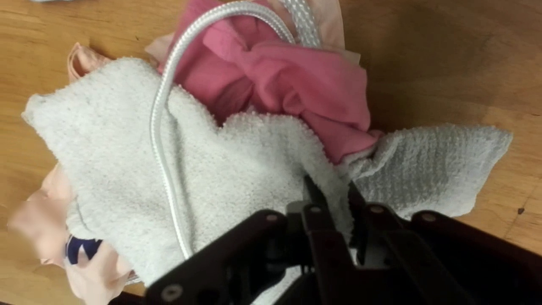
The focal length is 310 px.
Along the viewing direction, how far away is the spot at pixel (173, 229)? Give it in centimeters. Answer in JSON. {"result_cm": 20.8}
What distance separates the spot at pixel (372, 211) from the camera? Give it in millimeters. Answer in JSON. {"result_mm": 128}
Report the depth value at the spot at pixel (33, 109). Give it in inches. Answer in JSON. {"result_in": 7.9}
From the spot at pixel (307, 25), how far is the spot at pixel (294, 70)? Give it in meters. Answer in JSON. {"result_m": 0.036}
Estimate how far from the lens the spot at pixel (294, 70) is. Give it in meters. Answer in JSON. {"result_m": 0.172}
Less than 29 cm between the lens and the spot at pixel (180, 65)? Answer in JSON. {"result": true}
